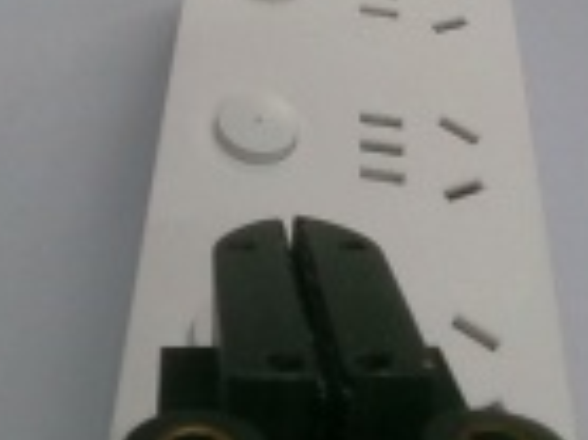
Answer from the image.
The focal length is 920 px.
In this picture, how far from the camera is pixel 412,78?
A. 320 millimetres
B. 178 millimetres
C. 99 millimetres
B
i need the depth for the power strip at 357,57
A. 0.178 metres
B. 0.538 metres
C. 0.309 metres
A
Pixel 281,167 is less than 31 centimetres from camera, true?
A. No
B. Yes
B
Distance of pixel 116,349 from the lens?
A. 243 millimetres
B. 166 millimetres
B
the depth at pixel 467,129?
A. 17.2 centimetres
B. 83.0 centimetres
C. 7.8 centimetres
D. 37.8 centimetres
A
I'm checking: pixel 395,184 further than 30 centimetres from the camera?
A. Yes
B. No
B
